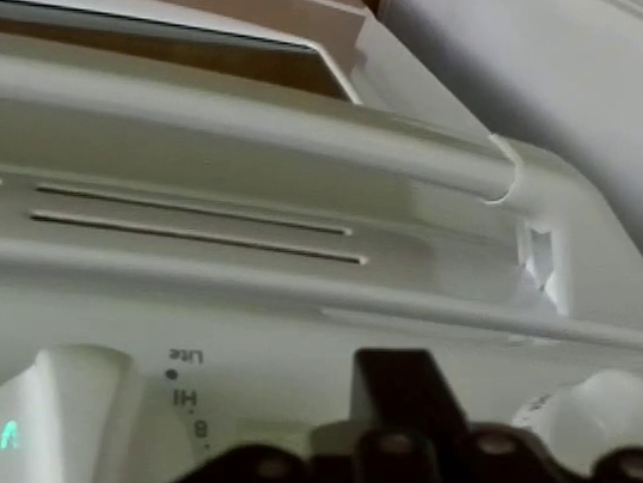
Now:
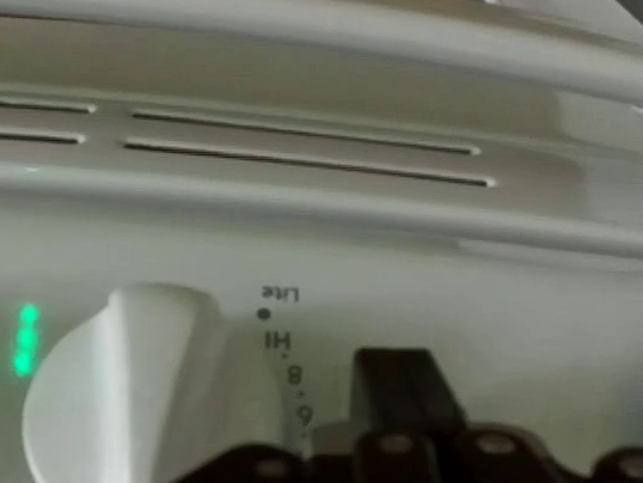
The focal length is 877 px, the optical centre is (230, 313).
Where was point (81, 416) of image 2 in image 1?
[11, 467]
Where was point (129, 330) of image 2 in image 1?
[59, 385]
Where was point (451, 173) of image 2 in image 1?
[328, 251]
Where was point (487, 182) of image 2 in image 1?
[359, 259]
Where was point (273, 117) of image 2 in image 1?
[167, 195]
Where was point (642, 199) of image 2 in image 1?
[485, 276]
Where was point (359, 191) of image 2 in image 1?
[250, 265]
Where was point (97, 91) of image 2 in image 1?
[1, 164]
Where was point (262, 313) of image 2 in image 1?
[170, 374]
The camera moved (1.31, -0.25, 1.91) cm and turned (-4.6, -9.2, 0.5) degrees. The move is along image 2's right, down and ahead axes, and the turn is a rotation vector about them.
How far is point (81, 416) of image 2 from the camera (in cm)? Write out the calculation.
Match in image 1: (11, 467)
Lens distortion: small
Corrected for the turn = (11, 467) rotated by (4.6, 9.2, -0.5) degrees = (159, 393)
Shift in x = 159 - 81 = 78 px
Pixels from centre = 159 - 230 = -71 px
Depth = (focal length * move right - pixels from centre * move ahead) / shift = (877 * 1.31 - (-71) * 1.91) / 78 = (1148.87 - (-135.61)) / 78 = 1284.48 / 78 = 16.5 cm
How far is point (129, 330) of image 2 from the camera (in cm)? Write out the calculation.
Match in image 1: (59, 385)
Lens distortion: small
Corrected for the turn = (59, 385) rotated by (4.6, 9.2, -0.5) degrees = (203, 314)
Shift in x = 203 - 129 = 74 px
Pixels from centre = 203 - 230 = -27 px
Depth = (focal length * move right - pixels from centre * move ahead) / shift = (877 * 1.31 - (-27) * 1.91) / 74 = (1148.87 - (-51.57)) / 74 = 1200.44 / 74 = 16.2 cm
